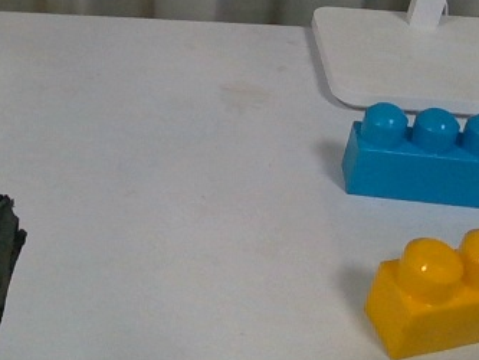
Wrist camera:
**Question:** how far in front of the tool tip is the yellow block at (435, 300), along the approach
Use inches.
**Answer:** 3.9 in in the pointing direction.

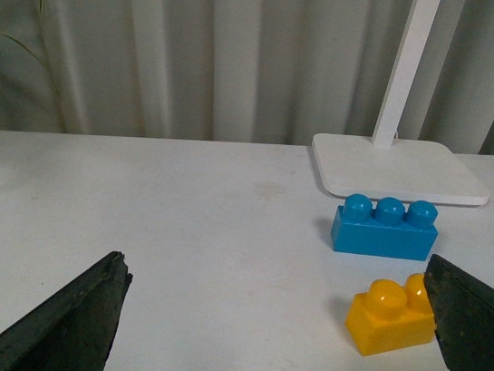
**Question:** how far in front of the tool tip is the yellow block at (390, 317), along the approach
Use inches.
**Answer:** 3.9 in in the pointing direction.

